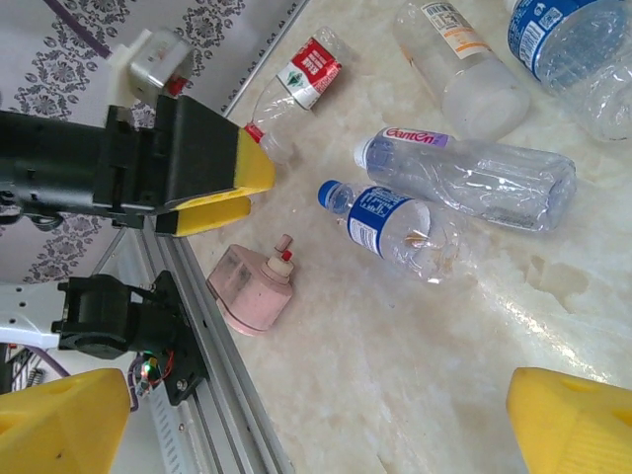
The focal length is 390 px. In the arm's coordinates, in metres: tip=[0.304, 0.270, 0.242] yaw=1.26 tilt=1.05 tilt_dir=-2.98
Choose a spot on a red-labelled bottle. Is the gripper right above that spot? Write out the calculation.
Red-labelled bottle: at (301, 79)
Where the gripper would land: (533, 405)
Gap right in the picture ≈ -0.160 m
Gap up in the picture ≈ 0.361 m
Picture right, in the arm's axes = (cos(yaw), sin(yaw)) = (cos(1.26), sin(1.26)) = (0.306, 0.952)
Picture up, in the arm's axes = (-sin(yaw), cos(yaw)) = (-0.952, 0.306)
Move = gap right * picture right + gap up * picture up = -0.160 * (0.306, 0.952) + 0.361 * (-0.952, 0.306) = (-0.393, -0.042) m
Goal = tip + move = (0.304, 0.270) + (-0.393, -0.042) = (-0.089, 0.228) m
Length of the move = sqrt((-0.393)^2 + (-0.042)^2) = 0.395 m
Lined up (within 0.02 m)? 0.395 >= 0.02, so no
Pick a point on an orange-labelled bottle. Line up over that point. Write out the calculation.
Orange-labelled bottle: at (459, 64)
Where the gripper would land: (533, 405)
Gap right in the picture ≈ 0.015 m, ignoring height (the point only appears left of the landing spot because of the viewpoint)
Gap up in the picture ≈ 0.247 m
Picture right, in the arm's axes = (cos(yaw), sin(yaw)) = (cos(1.26), sin(1.26)) = (0.306, 0.952)
Picture up, in the arm's axes = (-sin(yaw), cos(yaw)) = (-0.952, 0.306)
Move = gap right * picture right + gap up * picture up = 0.015 * (0.306, 0.952) + 0.247 * (-0.952, 0.306) = (-0.231, 0.090) m
Goal = tip + move = (0.304, 0.270) + (-0.231, 0.090) = (0.073, 0.360) m
Length of the move = sqrt((-0.231)^2 + 0.090^2) = 0.248 m
Lined up to begin with (within 0.02 m)? 0.248 >= 0.02, so no
